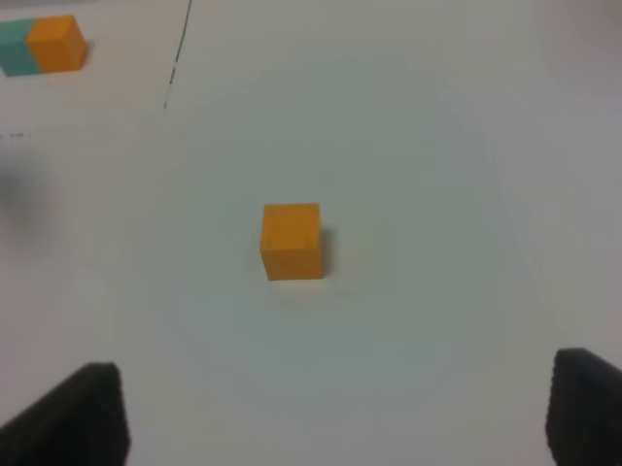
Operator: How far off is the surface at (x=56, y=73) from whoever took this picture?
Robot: ~62.6cm
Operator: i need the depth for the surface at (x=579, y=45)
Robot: ~58.5cm
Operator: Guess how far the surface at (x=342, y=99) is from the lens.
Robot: ~56.2cm
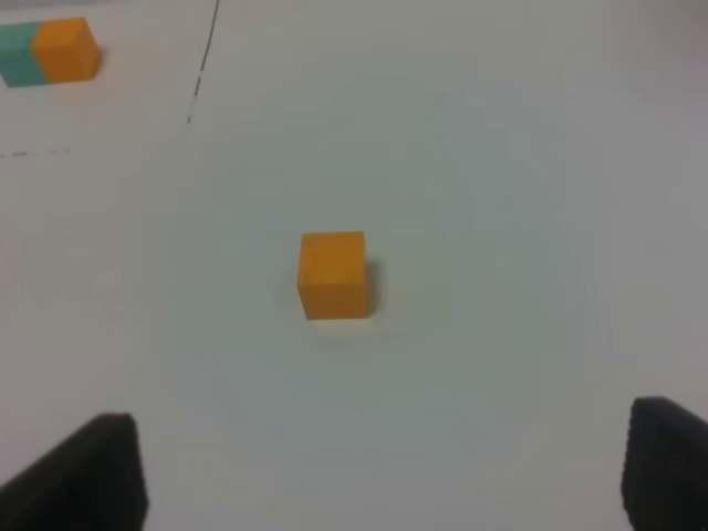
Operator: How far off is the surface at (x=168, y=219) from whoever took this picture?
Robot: ~50.2cm
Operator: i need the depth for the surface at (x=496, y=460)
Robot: ~36.6cm
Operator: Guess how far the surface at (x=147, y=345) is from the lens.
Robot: ~43.1cm
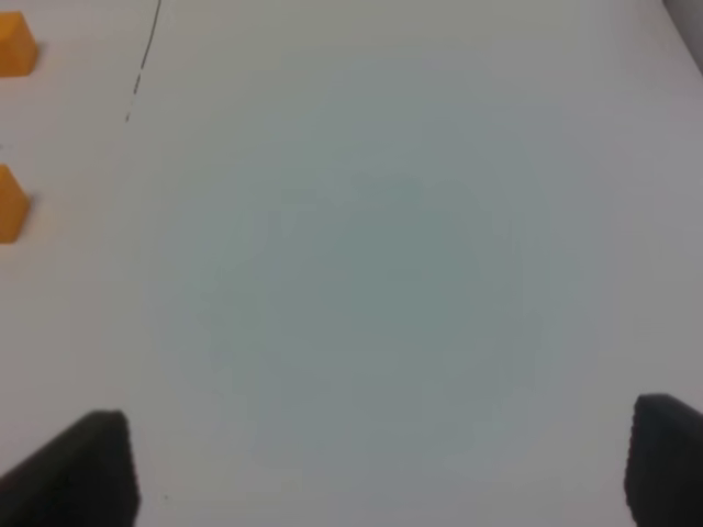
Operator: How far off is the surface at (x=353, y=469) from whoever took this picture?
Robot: ~36.7cm
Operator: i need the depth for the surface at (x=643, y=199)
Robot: ~49.2cm
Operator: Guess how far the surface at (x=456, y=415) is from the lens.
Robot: ~38.5cm
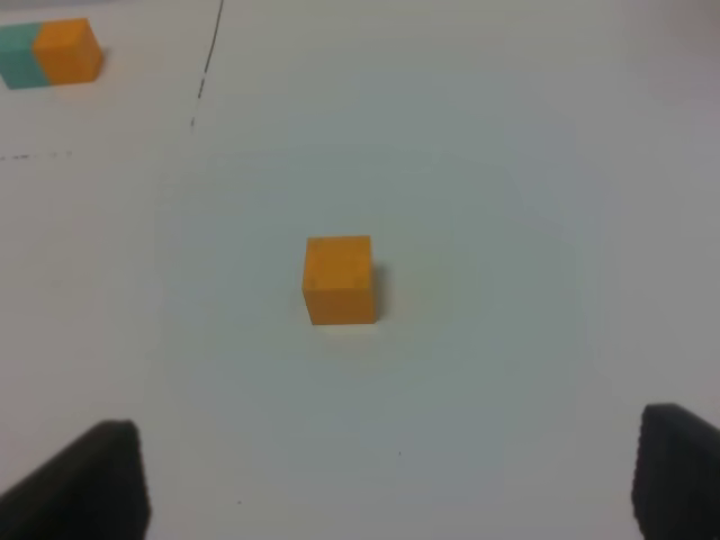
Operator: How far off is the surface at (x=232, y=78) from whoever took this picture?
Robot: ~61.4cm
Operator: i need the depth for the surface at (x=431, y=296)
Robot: ~44.2cm
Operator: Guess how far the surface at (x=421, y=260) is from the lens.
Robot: ~46.1cm
